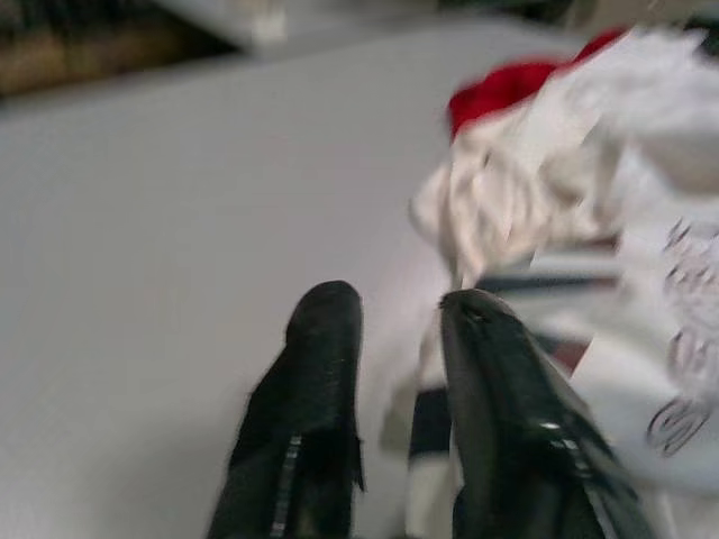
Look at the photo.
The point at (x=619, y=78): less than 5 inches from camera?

no

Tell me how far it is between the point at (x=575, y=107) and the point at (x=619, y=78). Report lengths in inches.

approximately 2.6 inches

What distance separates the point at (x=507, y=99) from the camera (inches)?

approximately 16.8 inches

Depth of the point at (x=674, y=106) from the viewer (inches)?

approximately 12.4 inches

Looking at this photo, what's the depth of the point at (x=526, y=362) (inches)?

approximately 2.7 inches

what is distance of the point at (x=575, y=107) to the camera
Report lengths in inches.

approximately 12.2 inches

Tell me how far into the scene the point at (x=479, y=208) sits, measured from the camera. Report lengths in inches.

approximately 11.6 inches

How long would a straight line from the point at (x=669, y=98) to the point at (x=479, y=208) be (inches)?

approximately 6.6 inches

